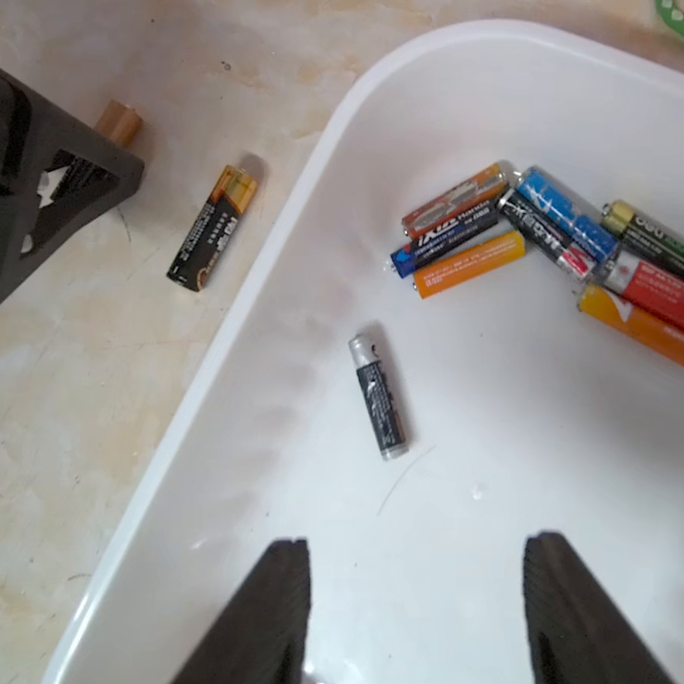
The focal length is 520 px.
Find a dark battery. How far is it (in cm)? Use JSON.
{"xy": [211, 232], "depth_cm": 21.1}
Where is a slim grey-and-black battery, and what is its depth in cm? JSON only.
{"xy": [366, 358], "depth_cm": 19.9}
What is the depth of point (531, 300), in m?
0.198
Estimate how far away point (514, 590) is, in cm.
18.0
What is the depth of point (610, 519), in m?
0.180
